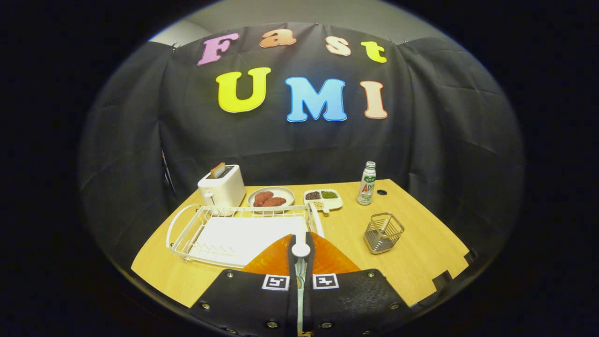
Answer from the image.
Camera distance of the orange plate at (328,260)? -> Estimated at 0.089 metres.
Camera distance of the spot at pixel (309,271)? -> Estimated at 0.076 metres.
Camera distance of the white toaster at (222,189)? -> Estimated at 0.473 metres.
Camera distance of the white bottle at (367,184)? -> Estimated at 0.543 metres.
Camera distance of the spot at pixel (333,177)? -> Estimated at 0.928 metres.
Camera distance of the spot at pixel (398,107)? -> Estimated at 0.800 metres.
